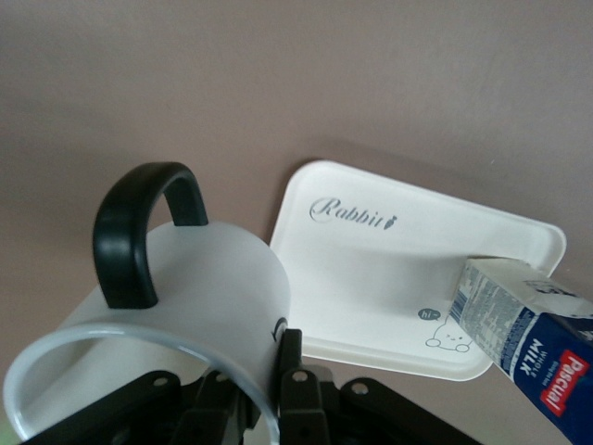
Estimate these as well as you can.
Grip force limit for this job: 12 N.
how far away is pixel (359, 217) from the camera in this shot
=> around 13.9in
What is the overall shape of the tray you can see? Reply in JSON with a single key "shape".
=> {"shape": "rounded rectangle"}
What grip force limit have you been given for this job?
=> 12 N
Find the depth of the cup at (168, 307).
=> around 4.4in
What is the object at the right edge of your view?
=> A Pascual milk carton
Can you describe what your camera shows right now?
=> My gripper is at a white mug with a black handle, beside a white tray printed with the word Rabbit and a blue, white and red milk carton on a plain brownish surface.
